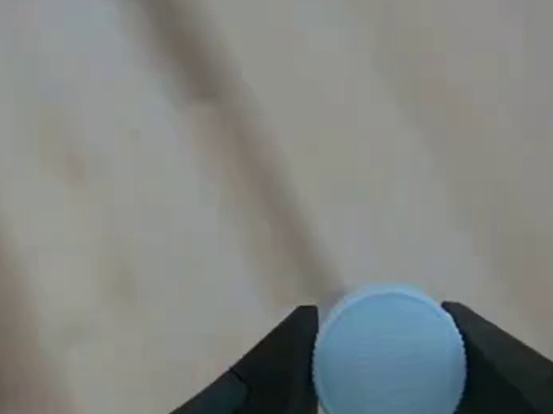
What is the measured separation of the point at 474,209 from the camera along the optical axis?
183 mm

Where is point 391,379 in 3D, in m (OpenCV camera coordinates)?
(0.019, 0.028, 0.079)

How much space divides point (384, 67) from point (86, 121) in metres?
0.145

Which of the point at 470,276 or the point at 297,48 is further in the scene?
the point at 297,48

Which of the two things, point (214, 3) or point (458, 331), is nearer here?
point (458, 331)

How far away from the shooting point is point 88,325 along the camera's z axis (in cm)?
23.2

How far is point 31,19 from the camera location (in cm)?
27.5

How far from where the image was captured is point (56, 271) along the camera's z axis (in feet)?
0.786

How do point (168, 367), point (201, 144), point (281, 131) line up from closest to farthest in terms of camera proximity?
point (281, 131) → point (168, 367) → point (201, 144)

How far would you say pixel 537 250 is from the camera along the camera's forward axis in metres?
0.177

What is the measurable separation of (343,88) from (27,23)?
17.3 cm

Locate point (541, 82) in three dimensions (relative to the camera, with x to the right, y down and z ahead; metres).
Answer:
(0.103, -0.049, 0.194)

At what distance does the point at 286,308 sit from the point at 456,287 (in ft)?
0.259

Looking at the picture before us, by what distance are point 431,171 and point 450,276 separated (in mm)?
40

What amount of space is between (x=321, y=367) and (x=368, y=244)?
0.350ft

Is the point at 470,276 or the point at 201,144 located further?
the point at 201,144

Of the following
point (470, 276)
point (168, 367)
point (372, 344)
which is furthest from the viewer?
point (168, 367)

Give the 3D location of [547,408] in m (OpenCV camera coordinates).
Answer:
(0.033, 0.025, 0.058)

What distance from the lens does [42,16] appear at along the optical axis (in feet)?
0.901

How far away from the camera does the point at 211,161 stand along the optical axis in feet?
0.809

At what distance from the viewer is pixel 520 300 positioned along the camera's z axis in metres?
0.173

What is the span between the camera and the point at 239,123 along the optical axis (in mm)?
250

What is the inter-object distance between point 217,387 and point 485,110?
165 millimetres
